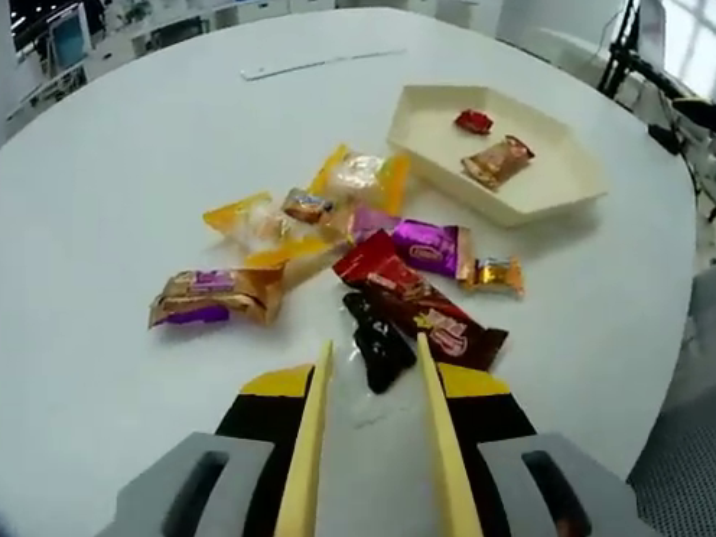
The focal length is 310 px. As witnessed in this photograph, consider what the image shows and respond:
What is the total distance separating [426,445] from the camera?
0.126 meters

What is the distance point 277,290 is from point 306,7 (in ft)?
8.089

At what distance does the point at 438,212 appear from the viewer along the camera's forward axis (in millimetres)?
211

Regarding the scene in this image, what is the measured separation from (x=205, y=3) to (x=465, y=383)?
2573 mm

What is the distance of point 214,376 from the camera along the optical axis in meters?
0.142

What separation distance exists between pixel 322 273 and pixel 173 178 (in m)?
0.176

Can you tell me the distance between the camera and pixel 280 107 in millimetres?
304

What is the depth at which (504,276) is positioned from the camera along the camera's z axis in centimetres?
17.1

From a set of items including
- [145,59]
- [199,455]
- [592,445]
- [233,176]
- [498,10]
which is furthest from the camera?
[498,10]

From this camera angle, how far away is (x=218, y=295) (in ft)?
0.470

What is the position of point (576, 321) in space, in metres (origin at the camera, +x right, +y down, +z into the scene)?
(0.141, 0.038, 0.160)

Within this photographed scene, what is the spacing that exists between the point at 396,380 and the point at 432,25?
96.3 cm

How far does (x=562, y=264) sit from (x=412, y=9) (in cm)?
301.5

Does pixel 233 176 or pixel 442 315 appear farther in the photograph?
pixel 233 176

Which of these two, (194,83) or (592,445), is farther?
(194,83)

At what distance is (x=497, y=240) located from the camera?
0.198 metres

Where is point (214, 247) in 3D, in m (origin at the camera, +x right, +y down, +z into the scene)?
(-0.097, -0.012, 0.189)

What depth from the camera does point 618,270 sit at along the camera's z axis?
0.182m

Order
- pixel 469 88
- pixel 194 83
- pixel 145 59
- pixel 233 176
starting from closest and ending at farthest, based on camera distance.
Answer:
pixel 233 176
pixel 469 88
pixel 194 83
pixel 145 59

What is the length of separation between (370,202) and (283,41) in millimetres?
557

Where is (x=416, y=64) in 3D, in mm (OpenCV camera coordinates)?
(94, -333, 413)

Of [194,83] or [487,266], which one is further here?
[194,83]

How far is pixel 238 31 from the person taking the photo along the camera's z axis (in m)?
0.623
